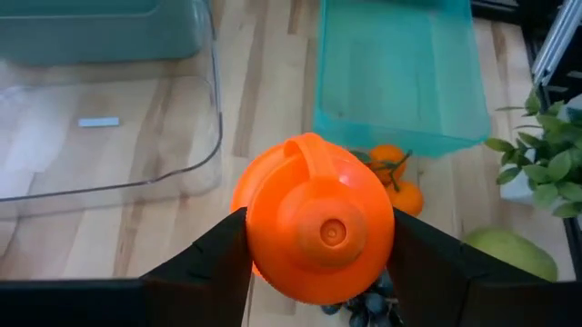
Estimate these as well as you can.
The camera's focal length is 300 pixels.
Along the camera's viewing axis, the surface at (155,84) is 348 mm out.
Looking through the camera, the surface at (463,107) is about 344 mm away.
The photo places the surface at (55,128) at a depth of 313 mm.
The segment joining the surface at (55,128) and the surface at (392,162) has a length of 359 mm.
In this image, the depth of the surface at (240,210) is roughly 98 mm.
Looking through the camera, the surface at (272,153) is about 105 mm away.
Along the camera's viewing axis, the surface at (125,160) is 311 mm out.
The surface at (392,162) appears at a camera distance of 300 mm.
